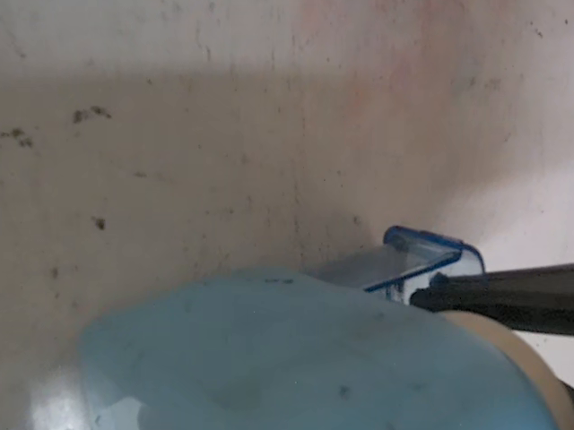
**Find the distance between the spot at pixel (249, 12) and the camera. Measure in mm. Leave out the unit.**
140

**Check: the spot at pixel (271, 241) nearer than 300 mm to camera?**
Yes

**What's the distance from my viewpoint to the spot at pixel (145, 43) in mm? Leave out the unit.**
126

